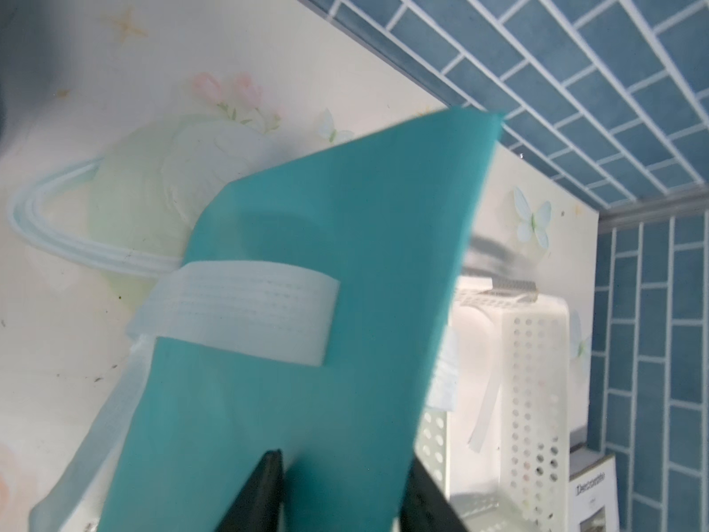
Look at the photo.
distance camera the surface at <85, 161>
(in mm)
Roughly 220 mm
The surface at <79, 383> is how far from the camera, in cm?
Roughly 20.4 cm
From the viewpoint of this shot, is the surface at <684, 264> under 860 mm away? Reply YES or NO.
YES
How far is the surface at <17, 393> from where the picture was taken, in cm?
Roughly 18.7 cm
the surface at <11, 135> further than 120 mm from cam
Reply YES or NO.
YES
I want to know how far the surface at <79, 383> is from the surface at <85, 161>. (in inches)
Roughly 6.2 in
